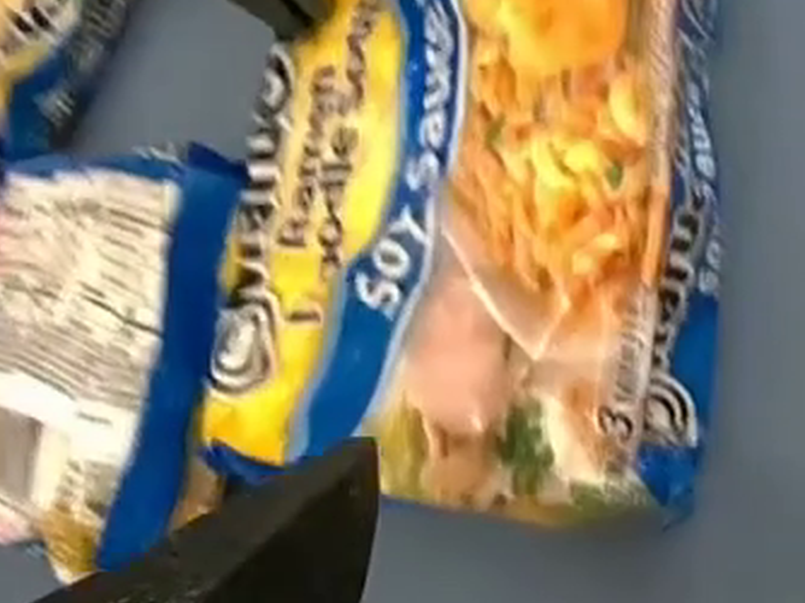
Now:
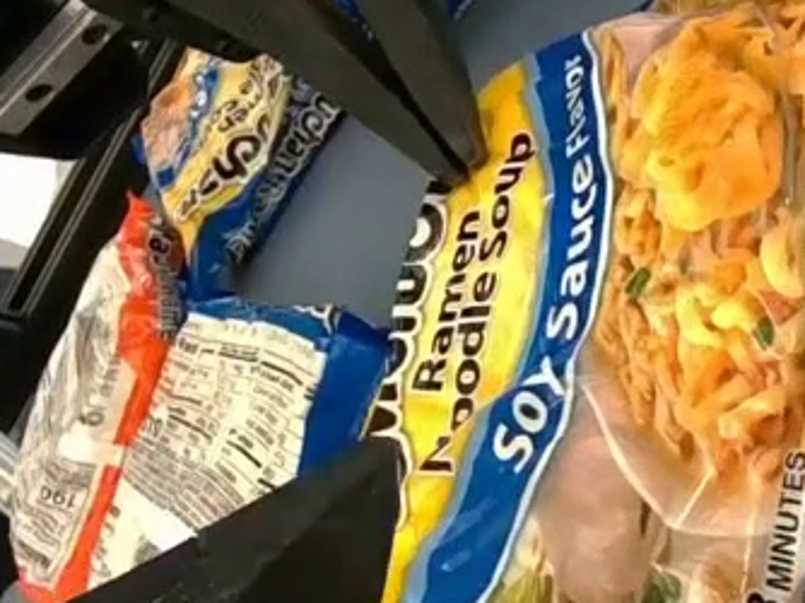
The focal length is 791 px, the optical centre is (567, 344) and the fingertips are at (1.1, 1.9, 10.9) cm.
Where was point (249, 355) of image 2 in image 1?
[89, 207]
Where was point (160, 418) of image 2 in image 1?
out of view
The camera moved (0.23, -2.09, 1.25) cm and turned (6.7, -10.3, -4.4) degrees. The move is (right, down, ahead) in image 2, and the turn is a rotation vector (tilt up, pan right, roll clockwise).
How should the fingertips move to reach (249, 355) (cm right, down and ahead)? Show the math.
In image 1: (89, 207)
Lens distortion: small
Corrected for the turn = (89, 207) rotated by (-6.7, 10.3, 4.4) degrees = (278, 281)
Parallax in y = 281 - 355 = -74 px
Pixels from centre = 281 - 344 = -63 px
Depth = (focal length * move down - pixels from centre * move ahead) / parallax = (791 * (-2.09) - (-63) * 1.25) / (-74) = (-1653.19 - (-78.75)) / (-74) = -1574.44 / (-74) = 21.3 cm
Right of the camera = (x - centre x) * depth / focal length = (249 - 567) * 21.3 / 791 = -8.6 cm
Down from the camera = (y - centre y) * depth / focal length = (355 - 344) * 21.3 / 791 = 0.3 cm
From the fingertips = (right, down, depth) - fingertips = (-8.6, 0.3, 21.3) - (1.1, 1.9, 10.9) = (-9.7, -1.6, 10.4) cm
If I closed now, would that point be between the fingertips? no
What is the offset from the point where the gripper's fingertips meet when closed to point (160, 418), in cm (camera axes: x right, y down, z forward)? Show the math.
In image 1: out of view, so can't triangulate
Estimated depth ≈ 23.5 cm
Right of the camera = (x - centre x) * depth / focal length = (160 - 567) * 23.5 / 791 = -12.1 cm
Down from the camera = (y - centre y) * depth / focal length = (418 - 344) * 23.5 / 791 = 2.2 cm
From the fingertips = (right, down, depth) - fingertips = (-12.1, 2.2, 23.5) - (1.1, 1.9, 10.9) = (-13.2, 0.3, 12.6) cm
If I closed now, would that point be between the fingertips? no
